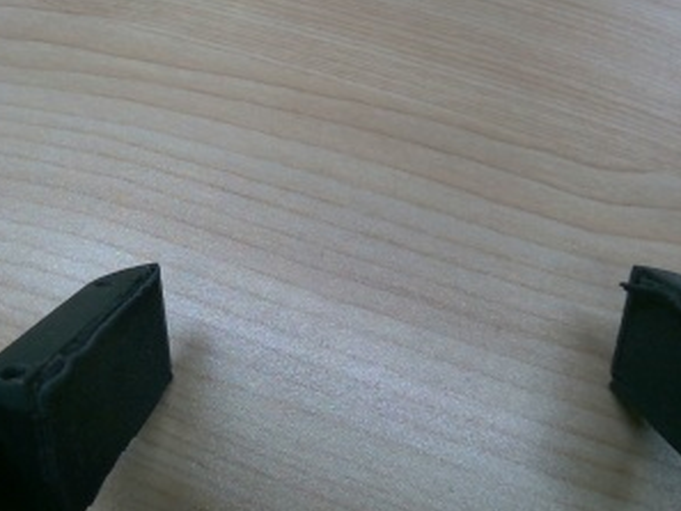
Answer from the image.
Say the depth of pixel (411, 347).
Answer:
Around 4.0 inches
camera to pixel (141, 120) distance pls
Answer:
Around 5.0 inches
Is pixel (395, 363) or is pixel (613, 72) the farther one from the camera?
Answer:
Pixel (613, 72)
